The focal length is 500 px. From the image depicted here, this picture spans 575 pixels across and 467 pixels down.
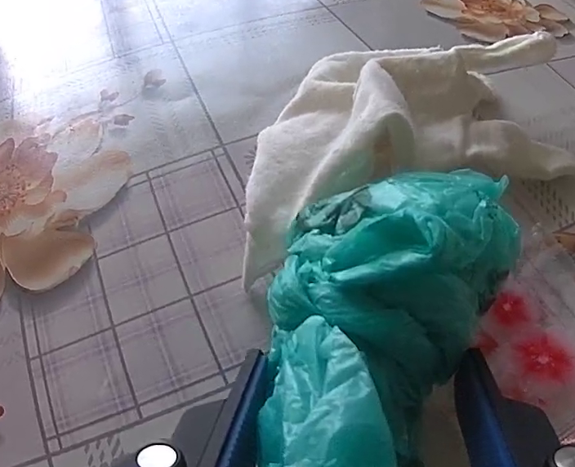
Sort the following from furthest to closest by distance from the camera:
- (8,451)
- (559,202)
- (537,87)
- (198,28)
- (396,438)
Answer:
(198,28), (537,87), (559,202), (8,451), (396,438)

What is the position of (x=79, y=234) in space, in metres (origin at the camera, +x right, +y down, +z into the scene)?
(-0.082, 0.000, 0.187)

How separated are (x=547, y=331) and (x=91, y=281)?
0.534 feet

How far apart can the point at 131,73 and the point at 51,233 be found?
4.27 inches

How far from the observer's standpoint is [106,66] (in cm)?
25.9

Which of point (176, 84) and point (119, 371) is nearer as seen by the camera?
point (119, 371)

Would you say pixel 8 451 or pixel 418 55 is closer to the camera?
pixel 8 451

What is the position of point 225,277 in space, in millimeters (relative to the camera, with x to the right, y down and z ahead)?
(-21, 15, 173)

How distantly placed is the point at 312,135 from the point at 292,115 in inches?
0.97

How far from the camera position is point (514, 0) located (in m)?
0.32

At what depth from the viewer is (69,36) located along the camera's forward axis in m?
0.29

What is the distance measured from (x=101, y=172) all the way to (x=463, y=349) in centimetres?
16.8

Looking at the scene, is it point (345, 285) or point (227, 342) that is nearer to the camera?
point (345, 285)

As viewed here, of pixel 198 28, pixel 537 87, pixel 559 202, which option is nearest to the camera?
pixel 559 202

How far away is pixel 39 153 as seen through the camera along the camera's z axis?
0.715 feet

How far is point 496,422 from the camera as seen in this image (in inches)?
3.08

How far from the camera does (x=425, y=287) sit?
0.304 ft

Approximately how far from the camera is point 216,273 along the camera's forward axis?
6.88 inches

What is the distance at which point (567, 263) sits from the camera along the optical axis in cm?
17.3

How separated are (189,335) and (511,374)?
10.5 cm

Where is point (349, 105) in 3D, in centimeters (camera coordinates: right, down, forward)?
(2.2, -4.6, 17.8)

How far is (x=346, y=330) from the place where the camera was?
9.0 cm

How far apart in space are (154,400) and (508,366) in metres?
0.11
